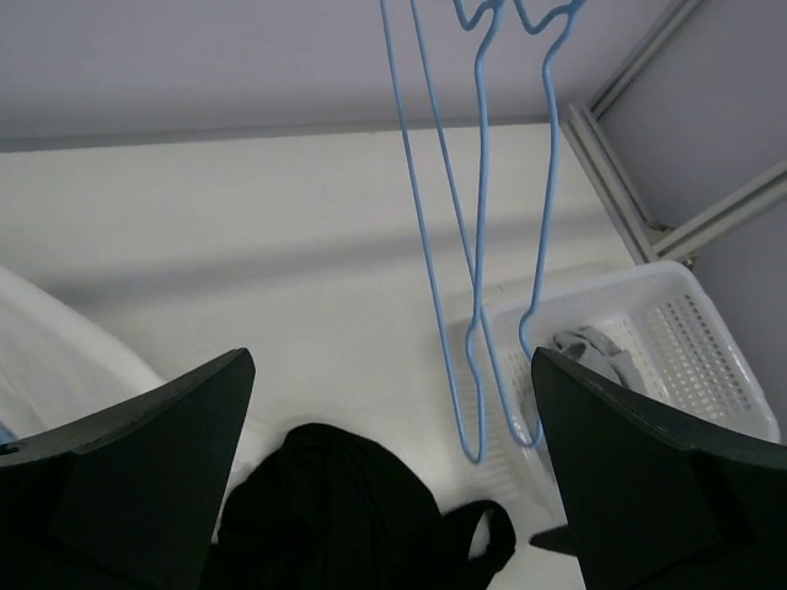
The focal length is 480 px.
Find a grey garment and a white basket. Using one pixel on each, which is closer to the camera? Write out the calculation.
Grey garment: pixel (583, 344), depth ≈ 59.9 cm
White basket: pixel (652, 307), depth ≈ 69.2 cm
Comparison: 59.9 < 69.2
Closer: grey garment
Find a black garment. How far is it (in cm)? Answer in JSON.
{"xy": [332, 515], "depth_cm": 45.6}
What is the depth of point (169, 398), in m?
0.101
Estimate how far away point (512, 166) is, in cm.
79.0
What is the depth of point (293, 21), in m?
0.569
